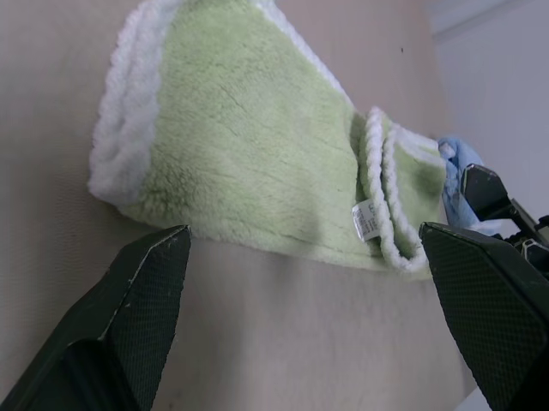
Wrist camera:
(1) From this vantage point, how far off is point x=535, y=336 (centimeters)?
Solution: 5.7
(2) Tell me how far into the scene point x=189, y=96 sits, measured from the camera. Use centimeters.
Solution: 11.7
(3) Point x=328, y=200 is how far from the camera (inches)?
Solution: 7.5
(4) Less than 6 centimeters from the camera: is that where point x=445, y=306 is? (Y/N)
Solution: N
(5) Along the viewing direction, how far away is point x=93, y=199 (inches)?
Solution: 3.8
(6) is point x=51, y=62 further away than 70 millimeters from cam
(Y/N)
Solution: Y
